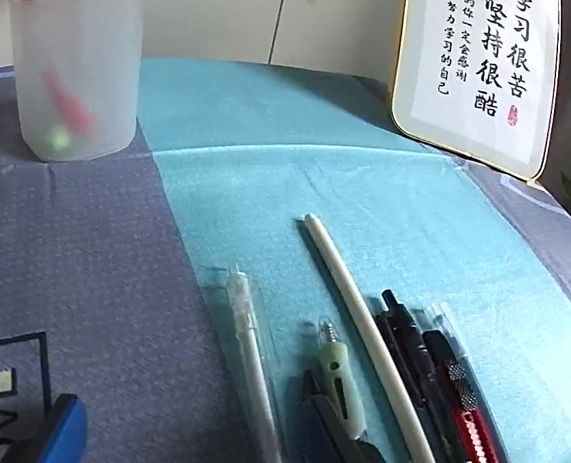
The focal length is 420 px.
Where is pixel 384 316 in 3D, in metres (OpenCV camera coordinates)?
(0.043, 0.035, 0.173)

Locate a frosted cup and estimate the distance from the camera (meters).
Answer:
(75, 71), 0.179 meters

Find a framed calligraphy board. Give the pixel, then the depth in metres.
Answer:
(478, 43), 0.340 metres

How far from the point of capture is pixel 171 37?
21.47 inches

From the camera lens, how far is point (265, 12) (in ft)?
1.872

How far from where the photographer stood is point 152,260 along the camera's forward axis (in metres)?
0.167

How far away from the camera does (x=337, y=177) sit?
0.262m

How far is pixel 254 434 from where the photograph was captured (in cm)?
12.2

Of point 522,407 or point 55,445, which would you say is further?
point 522,407

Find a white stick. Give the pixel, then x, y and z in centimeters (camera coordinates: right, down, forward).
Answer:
(380, 355), at (3.9, 4.7, 15.6)

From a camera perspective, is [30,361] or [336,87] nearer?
[30,361]

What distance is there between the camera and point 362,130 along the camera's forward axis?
33.4 cm

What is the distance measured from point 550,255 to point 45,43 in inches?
14.24

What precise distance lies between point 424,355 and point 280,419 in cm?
6.7

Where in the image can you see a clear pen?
[268, 432]

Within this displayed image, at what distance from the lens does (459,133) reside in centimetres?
35.9

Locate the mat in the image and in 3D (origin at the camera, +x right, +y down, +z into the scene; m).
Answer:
(95, 260), at (-0.077, 0.011, 0.158)

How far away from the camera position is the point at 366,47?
0.667 metres

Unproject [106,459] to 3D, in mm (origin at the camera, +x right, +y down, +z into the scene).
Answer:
(-51, 66, 100)

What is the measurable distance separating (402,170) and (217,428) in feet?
0.762

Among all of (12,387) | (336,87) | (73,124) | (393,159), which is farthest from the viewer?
(336,87)

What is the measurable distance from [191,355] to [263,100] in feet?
0.804
